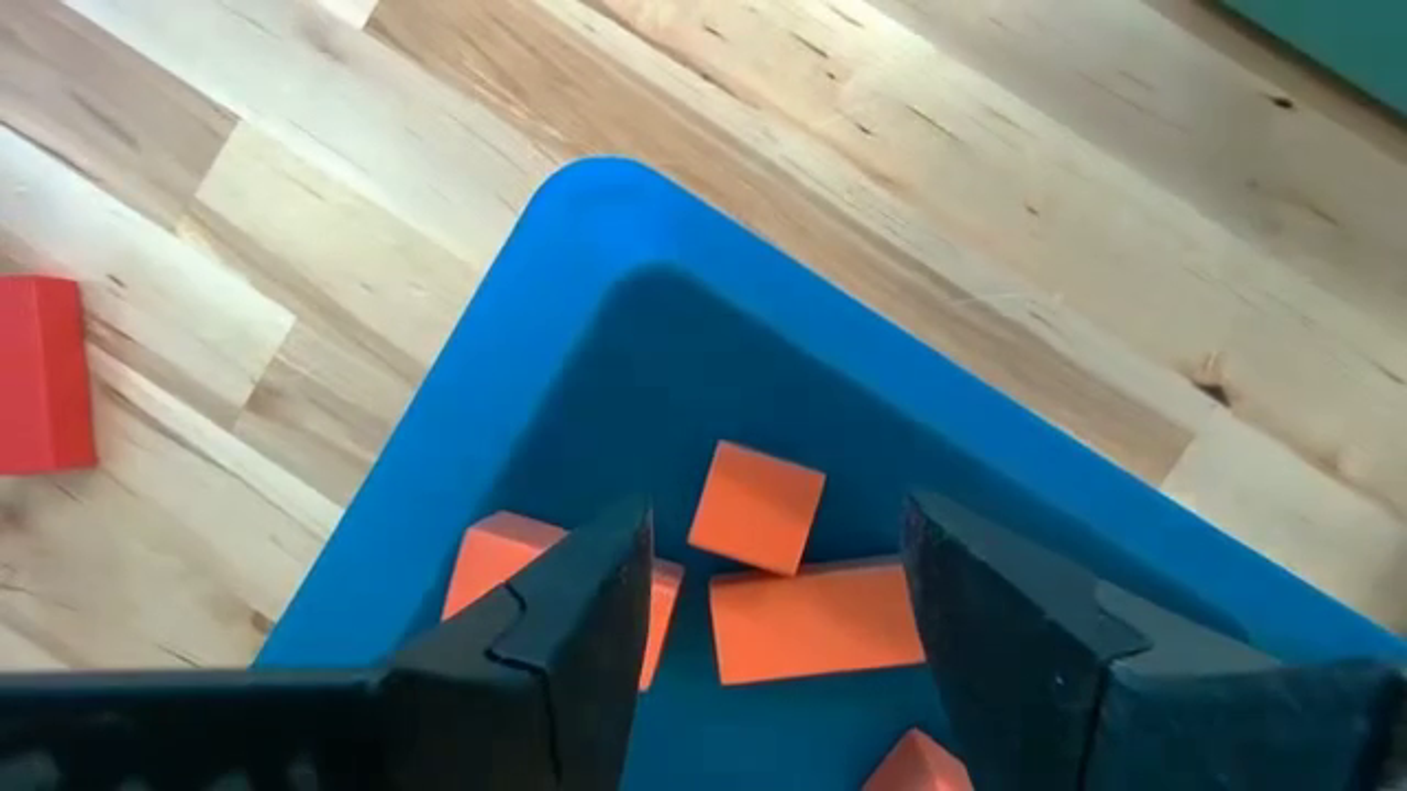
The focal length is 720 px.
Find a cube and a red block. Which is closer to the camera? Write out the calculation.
Cube: at (759, 502), depth ≈ 19.3 cm
Red block: at (47, 398), depth ≈ 21.8 cm
Comparison: 19.3 < 21.8
Closer: cube
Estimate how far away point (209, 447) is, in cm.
23.1
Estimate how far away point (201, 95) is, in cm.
22.9
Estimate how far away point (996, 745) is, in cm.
7.9
